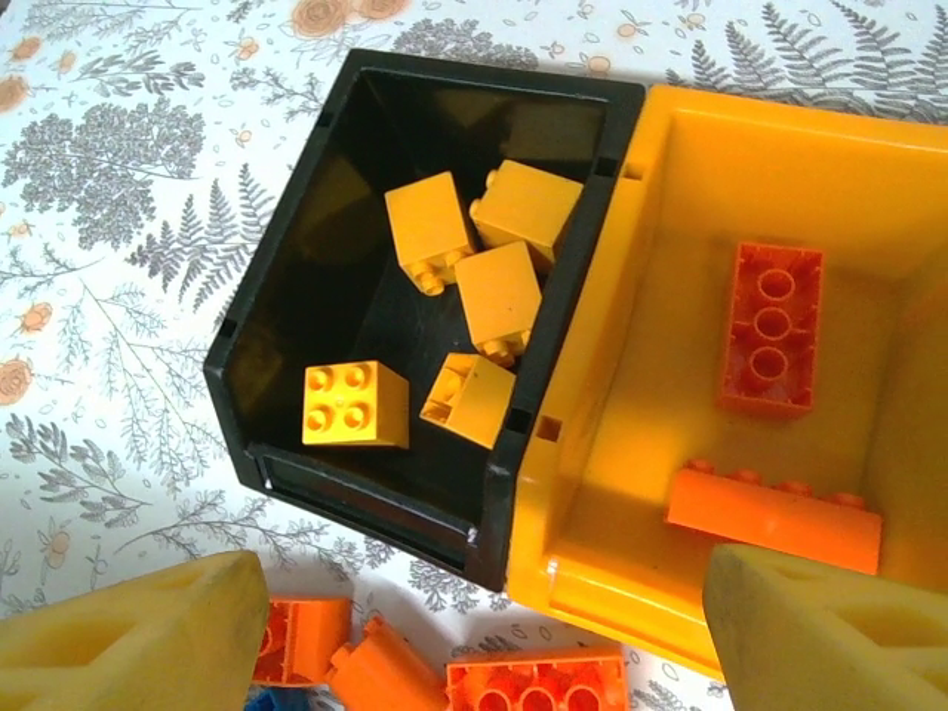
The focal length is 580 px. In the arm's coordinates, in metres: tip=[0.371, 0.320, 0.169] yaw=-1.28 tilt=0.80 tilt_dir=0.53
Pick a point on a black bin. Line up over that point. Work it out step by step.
Black bin: at (282, 341)
Spot straight below the gripper: (558, 565)
Error right in the image ≈ -0.103 m
Error up in the image ≈ 0.085 m
Image right, in the arm's axes = (cos(yaw), sin(yaw)) = (cos(-1.28), sin(-1.28)) = (0.287, -0.958)
Image up, in the arm's axes = (-sin(yaw), cos(yaw)) = (0.958, 0.287)
Move = error right * image right + error up * image up = -0.103 * (0.287, -0.958) + 0.085 * (0.958, 0.287) = (0.052, 0.123) m
Goal = tip + move = (0.371, 0.320) + (0.052, 0.123) = (0.423, 0.443) m
Length of the move = sqrt(0.052^2 + 0.123^2) = 0.134 m
Lined up before the move (within 0.02 m)? 0.134 >= 0.02, so no
